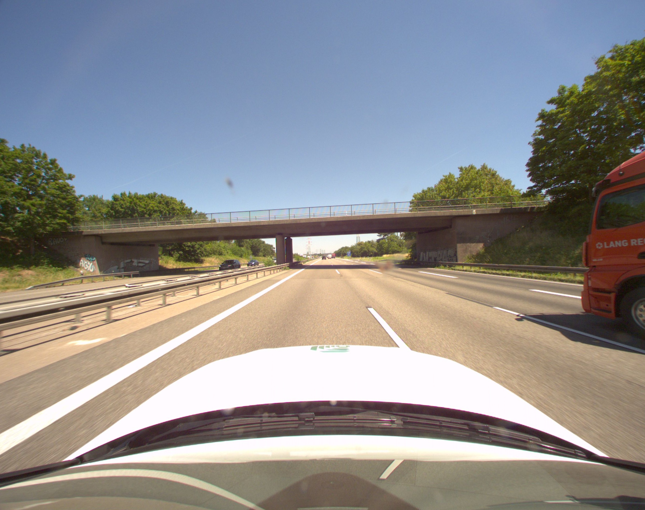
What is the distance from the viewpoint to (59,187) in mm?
28840

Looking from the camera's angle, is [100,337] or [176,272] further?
[176,272]

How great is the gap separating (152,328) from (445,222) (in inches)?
1184

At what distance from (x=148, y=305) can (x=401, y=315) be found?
26.4 feet

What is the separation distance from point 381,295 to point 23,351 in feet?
29.5

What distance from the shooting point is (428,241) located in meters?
35.2

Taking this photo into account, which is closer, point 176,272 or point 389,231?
point 389,231

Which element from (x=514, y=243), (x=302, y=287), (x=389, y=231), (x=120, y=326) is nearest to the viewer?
(x=120, y=326)

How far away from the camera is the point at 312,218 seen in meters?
32.0

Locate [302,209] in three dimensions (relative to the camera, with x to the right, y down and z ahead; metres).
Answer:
(-2.91, -5.23, 29.01)

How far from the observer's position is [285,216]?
96.4 feet

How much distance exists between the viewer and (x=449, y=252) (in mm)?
29455

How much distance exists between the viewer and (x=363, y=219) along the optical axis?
28048 mm

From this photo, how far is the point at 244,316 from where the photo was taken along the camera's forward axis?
6.16 meters

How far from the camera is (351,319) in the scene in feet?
18.9

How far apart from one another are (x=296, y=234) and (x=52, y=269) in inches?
1179

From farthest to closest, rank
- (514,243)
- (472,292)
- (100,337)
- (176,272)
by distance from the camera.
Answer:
1. (176,272)
2. (514,243)
3. (472,292)
4. (100,337)

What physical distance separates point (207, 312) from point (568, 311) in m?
9.82

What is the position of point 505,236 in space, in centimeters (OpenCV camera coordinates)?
(1986, -182, 2690)

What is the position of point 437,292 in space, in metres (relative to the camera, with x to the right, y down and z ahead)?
(4.51, 1.58, 9.89)

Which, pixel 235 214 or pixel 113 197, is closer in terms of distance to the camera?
pixel 235 214

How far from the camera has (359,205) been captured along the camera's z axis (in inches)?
1112

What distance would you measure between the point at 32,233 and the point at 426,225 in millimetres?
44492
